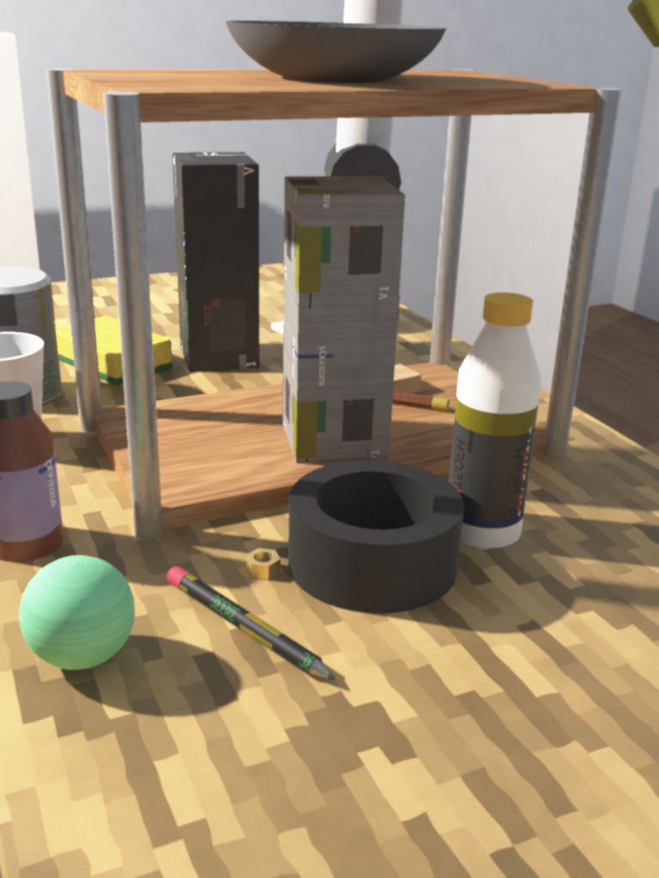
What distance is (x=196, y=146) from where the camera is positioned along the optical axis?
3.21 meters

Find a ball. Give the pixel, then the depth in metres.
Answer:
(77,612), 0.471 metres

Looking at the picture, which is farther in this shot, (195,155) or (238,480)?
(195,155)

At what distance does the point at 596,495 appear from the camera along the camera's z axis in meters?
0.70

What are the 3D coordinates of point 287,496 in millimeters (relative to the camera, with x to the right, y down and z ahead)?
(-30, 42, 671)

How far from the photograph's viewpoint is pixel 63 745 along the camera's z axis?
0.45 m

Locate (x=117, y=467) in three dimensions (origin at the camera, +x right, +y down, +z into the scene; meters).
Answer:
(-0.159, 0.022, 0.703)

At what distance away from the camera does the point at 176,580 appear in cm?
56.8

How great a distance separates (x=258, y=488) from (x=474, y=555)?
159 millimetres

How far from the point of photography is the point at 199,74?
663 millimetres

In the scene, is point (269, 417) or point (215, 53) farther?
point (215, 53)

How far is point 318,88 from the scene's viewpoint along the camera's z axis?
1.900ft

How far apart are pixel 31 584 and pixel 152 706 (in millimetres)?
90

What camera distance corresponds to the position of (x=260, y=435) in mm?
742

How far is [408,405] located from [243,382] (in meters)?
0.17

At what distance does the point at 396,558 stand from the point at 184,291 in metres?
0.44

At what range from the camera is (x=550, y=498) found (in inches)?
27.32

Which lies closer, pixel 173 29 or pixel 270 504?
pixel 270 504
